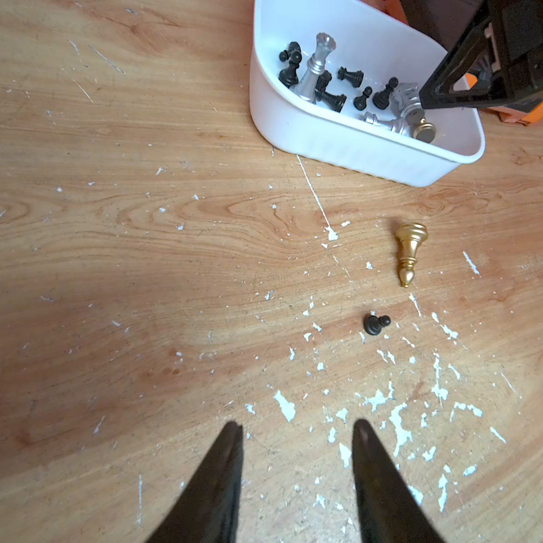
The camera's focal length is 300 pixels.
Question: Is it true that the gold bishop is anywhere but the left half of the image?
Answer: yes

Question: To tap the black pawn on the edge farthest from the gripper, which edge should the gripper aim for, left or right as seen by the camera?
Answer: right

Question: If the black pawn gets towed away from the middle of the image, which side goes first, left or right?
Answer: right

